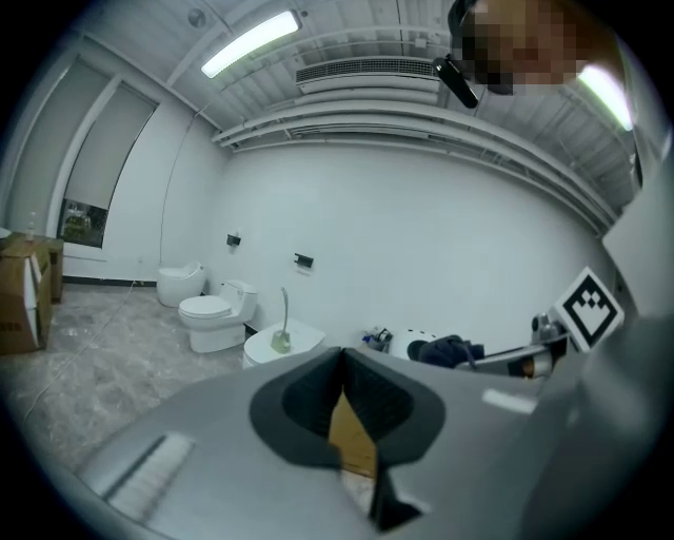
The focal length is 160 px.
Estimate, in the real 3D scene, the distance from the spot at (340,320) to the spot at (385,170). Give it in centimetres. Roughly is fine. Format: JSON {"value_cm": 156}
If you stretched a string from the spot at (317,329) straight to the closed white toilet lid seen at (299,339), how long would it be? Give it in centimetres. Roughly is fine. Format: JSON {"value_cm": 37}
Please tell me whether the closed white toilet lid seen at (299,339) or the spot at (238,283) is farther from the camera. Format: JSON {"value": "spot at (238,283)"}
